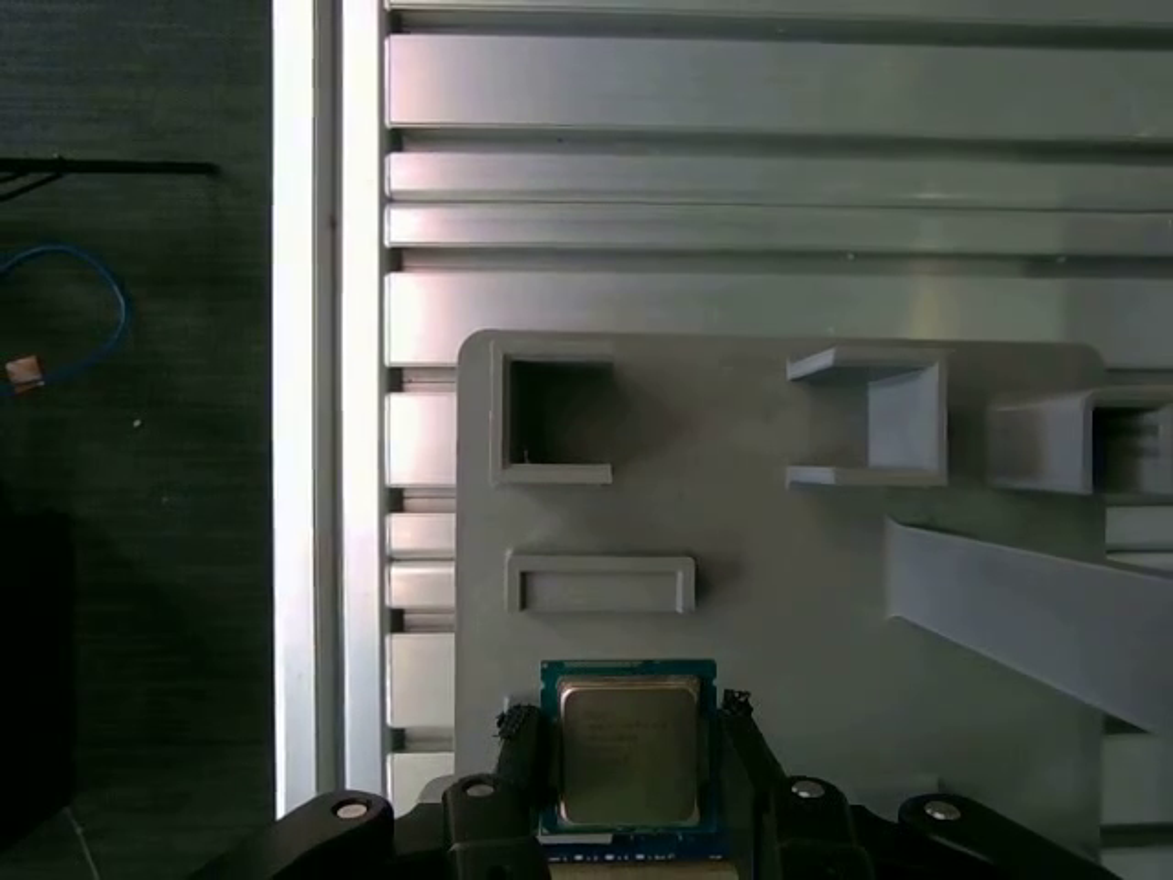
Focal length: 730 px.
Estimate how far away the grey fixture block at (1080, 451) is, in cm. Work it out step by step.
Actual span ≈ 2.9 cm
Edge pixels: (1080, 391), (1080, 494)
Span in the image = 494 − 391 = 103 px
Distance = focal length × actual span ÷ span in the image = 730 × 2.9 ÷ 103 = 20.6 cm
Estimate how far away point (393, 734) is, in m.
0.243
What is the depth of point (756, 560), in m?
0.239
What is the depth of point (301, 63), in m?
0.239
